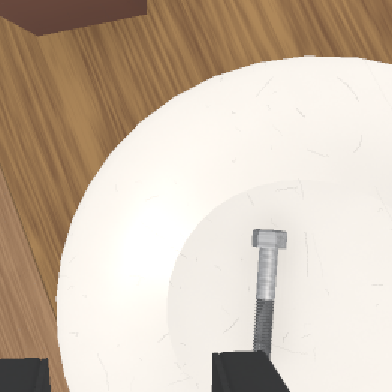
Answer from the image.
<question>Report the point-to-point distance between the bolt at (267, 283) and the plate at (373, 271). In m, please. A rough figure will do. Format: JSON</question>
<answer>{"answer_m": 0.03}</answer>
<question>Guess how far the surface at (202, 13) is from the lens. In m, please. A rough figure will do. Format: JSON</question>
<answer>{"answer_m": 0.21}</answer>
<question>Calculate the distance from the surface at (159, 91) to the surface at (307, 171). In m, please. A rough figure will do. Format: JSON</question>
<answer>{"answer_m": 0.06}</answer>
<question>Need depth of the plate at (373, 271) from the camera. In m, please. A rough figure will do. Format: JSON</question>
<answer>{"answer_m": 0.18}</answer>
<question>Looking at this photo, what's the depth of the surface at (165, 289)? In m, please. A rough figure will do. Format: JSON</question>
<answer>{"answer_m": 0.20}</answer>
